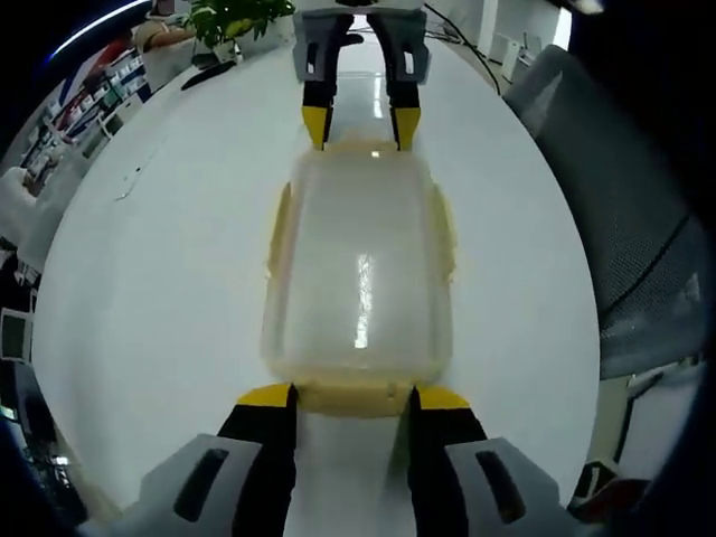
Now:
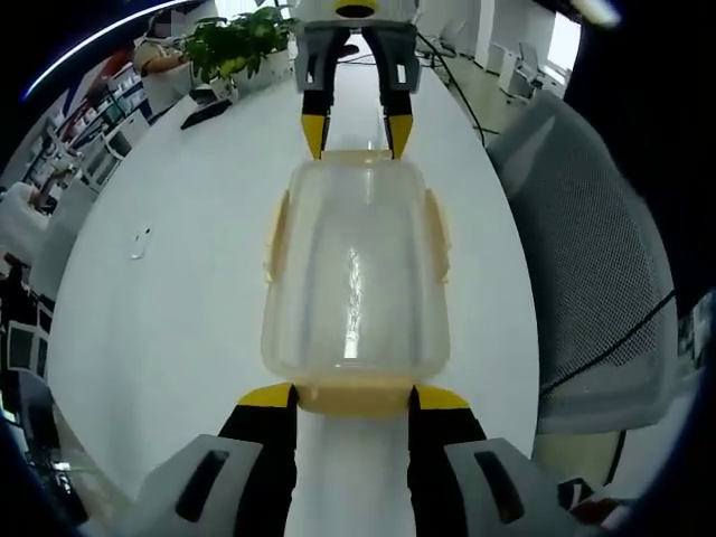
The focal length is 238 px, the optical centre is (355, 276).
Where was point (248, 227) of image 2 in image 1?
[253, 140]
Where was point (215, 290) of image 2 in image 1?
[205, 202]
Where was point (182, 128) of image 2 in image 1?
[183, 88]
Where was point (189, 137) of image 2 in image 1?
[189, 97]
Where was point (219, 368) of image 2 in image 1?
[197, 294]
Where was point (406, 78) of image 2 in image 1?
moved
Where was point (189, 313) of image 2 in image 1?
[170, 234]
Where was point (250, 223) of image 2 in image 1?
[255, 136]
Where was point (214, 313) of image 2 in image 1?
[199, 227]
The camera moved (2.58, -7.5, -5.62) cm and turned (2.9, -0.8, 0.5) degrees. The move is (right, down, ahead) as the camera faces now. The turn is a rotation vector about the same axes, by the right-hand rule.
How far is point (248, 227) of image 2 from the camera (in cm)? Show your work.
In image 1: (253, 140)
Lens distortion: too large to triangulate
Depth by eye ≈ 27.6 cm
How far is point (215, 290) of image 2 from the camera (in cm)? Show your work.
In image 1: (205, 202)
Lens distortion: too large to triangulate
Depth by eye ≈ 24.3 cm
